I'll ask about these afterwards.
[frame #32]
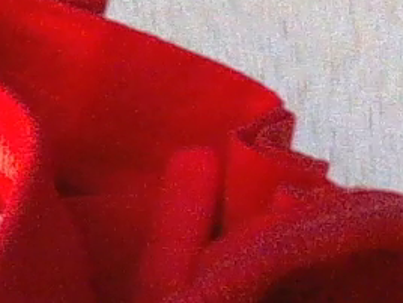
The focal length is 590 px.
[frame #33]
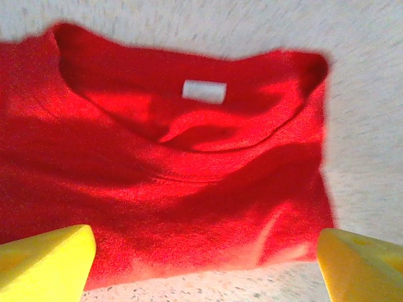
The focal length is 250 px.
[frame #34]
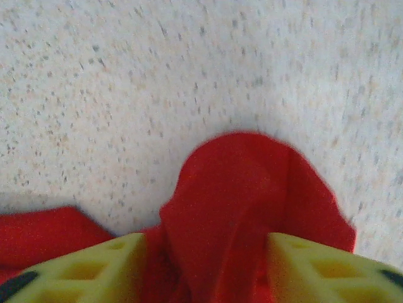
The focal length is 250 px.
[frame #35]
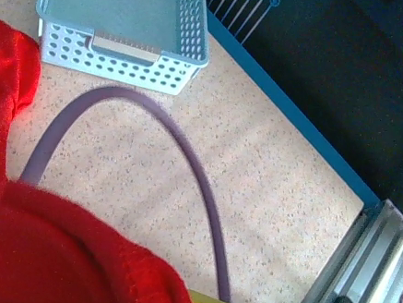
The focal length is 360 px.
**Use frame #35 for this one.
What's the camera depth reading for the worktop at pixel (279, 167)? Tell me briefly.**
55.1 cm, roughly.

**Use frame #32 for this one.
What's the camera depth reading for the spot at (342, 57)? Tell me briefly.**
Looks like 30.3 cm.

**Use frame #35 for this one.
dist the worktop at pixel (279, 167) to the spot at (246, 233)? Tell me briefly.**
That's roughly 12.9 cm.

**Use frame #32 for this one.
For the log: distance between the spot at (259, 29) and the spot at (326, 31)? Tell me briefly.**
Around 3.7 cm.

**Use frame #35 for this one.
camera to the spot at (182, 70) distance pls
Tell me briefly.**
Roughly 47.0 cm from the viewpoint.

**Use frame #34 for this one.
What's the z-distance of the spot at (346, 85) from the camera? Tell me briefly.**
The depth is 14.5 cm.

